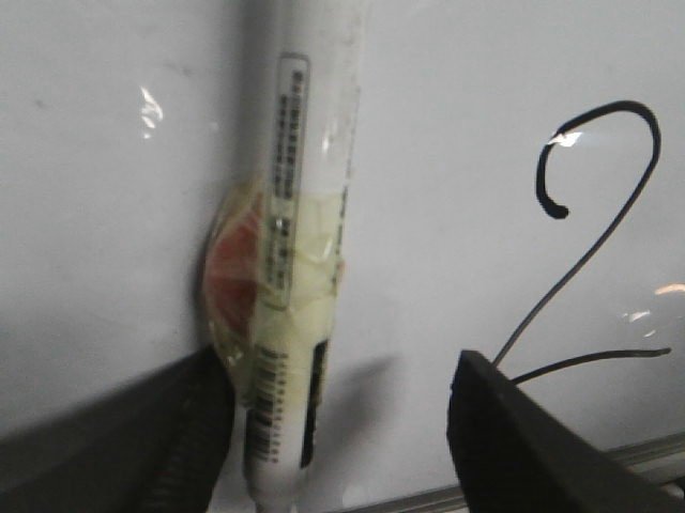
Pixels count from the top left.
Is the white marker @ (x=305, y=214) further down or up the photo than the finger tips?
up
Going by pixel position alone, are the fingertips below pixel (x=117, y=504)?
no
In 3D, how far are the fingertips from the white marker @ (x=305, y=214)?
1.9 in
